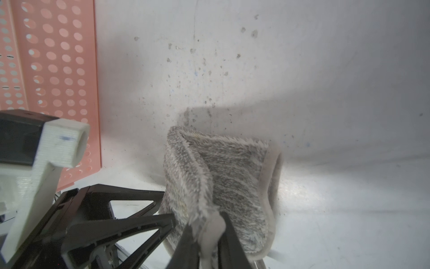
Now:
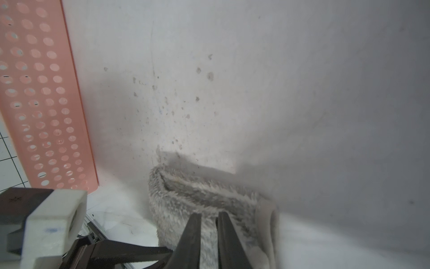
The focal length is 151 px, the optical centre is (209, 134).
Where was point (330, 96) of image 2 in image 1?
[361, 39]
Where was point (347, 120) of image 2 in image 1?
[374, 57]
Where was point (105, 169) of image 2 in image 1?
[114, 145]
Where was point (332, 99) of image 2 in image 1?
[362, 42]
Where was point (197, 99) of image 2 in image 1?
[238, 56]
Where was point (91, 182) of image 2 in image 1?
[95, 162]
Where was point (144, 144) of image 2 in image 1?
[170, 110]
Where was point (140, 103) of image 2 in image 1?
[174, 68]
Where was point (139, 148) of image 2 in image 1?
[164, 115]
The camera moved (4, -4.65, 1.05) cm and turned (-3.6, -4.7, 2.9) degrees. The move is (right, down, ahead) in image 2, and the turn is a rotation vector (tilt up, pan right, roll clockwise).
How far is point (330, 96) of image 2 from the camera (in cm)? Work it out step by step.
Same point in image 1: (361, 39)
Lens distortion: small, but non-square pixels can throw off triangulation
Estimated depth: about 6.8 cm
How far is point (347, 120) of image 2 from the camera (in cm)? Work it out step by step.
Same point in image 1: (374, 57)
Lens distortion: small, but non-square pixels can throw off triangulation
Estimated depth: about 6.7 cm
